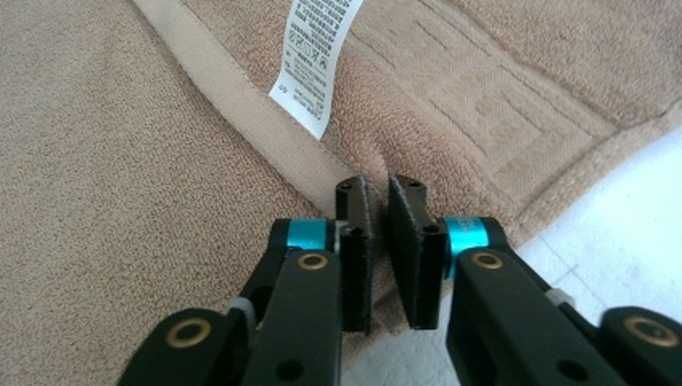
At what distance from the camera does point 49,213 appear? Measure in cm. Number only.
11.7
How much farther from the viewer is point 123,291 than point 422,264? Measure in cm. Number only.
2.3
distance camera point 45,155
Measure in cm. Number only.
13.1
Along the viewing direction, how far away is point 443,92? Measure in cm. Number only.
12.1
